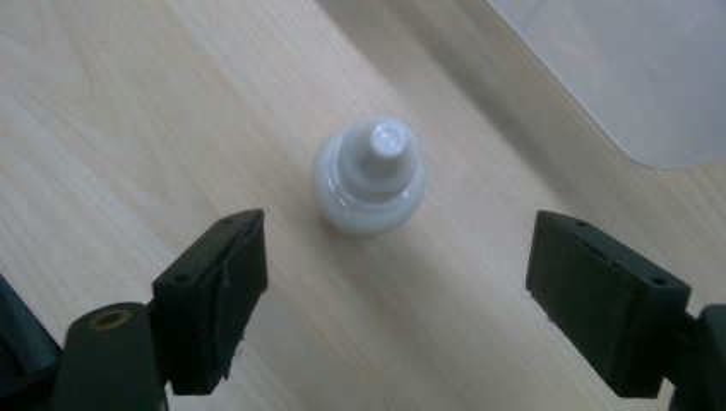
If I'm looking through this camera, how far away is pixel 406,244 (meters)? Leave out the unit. 0.146
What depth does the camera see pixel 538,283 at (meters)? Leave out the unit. 0.095
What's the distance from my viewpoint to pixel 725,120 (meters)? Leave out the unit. 0.162
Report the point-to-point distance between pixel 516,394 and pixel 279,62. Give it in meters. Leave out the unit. 0.161
